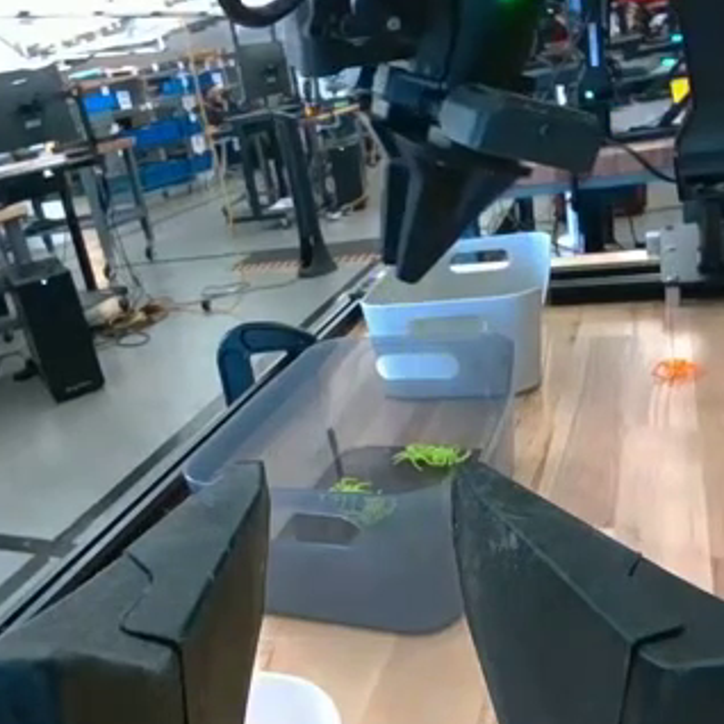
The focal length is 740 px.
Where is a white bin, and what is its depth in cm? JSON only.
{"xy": [424, 310], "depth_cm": 55.0}
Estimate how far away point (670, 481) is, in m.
0.42
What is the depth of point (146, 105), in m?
5.08
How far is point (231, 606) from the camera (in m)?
0.07
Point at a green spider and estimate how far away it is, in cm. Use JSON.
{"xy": [435, 454], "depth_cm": 48.6}
